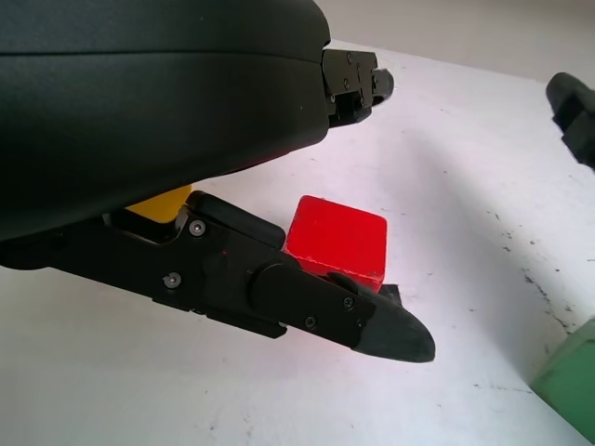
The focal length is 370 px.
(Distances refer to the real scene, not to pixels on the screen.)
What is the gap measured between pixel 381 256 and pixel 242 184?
12.9cm

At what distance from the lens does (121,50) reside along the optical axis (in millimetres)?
50

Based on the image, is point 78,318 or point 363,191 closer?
point 78,318

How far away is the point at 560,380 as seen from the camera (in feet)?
0.541

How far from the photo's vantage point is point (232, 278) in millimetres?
89

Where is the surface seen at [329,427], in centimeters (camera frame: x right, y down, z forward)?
(1.4, 8.6, 15.0)

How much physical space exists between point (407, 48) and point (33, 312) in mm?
588

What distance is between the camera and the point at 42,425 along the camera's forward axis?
13.3 cm

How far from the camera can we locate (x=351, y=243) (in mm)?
163

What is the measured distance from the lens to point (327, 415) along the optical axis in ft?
0.502

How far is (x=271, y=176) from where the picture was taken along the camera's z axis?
0.272 meters

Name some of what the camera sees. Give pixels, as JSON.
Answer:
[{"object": "yellow block", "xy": [160, 200]}]

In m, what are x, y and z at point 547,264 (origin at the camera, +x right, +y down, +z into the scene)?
(0.175, 0.031, 0.253)

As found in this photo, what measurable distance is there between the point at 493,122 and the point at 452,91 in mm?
80

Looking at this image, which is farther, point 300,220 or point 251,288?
point 300,220

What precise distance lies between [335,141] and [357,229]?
0.577ft

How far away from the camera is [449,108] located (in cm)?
44.2

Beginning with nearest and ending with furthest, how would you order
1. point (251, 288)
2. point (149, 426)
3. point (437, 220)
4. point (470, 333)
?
1. point (251, 288)
2. point (149, 426)
3. point (470, 333)
4. point (437, 220)
